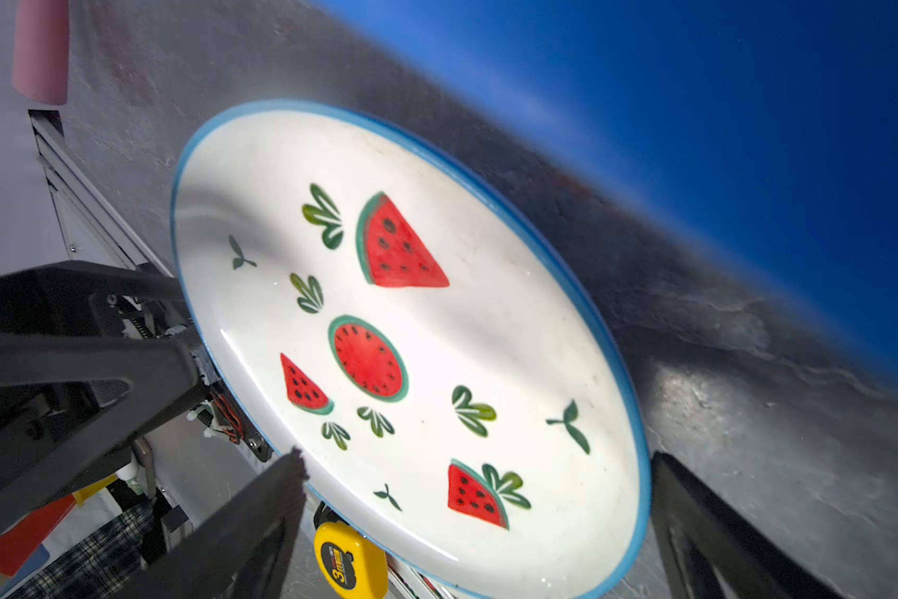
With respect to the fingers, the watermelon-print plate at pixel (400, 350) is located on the left.
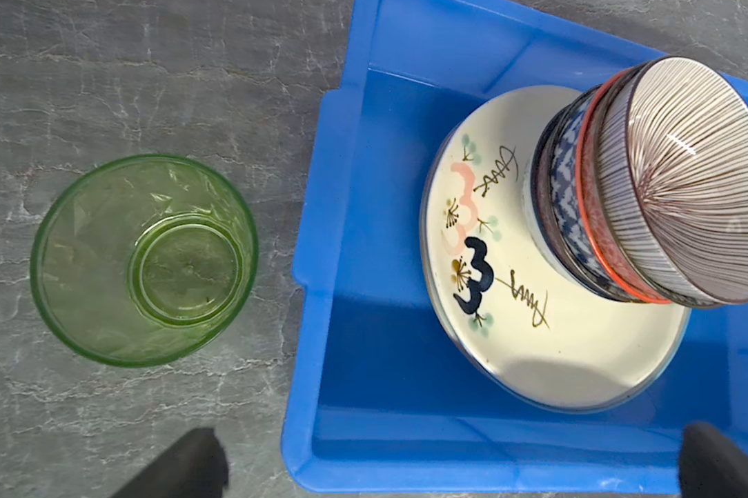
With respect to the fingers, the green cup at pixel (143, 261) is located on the left.
